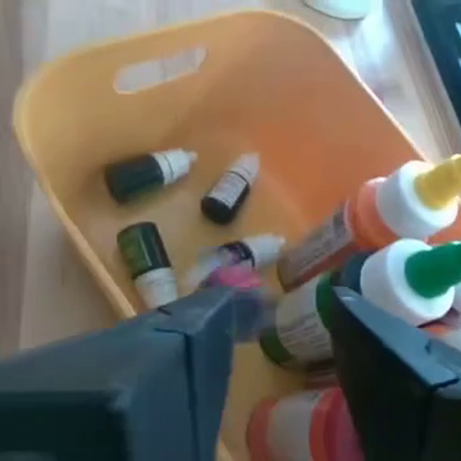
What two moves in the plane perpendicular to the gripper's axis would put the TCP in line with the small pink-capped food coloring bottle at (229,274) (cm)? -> Left by 1.9 centimeters, down by 3.2 centimeters.
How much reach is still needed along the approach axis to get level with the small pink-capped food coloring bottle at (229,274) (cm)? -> 8.1 centimeters.
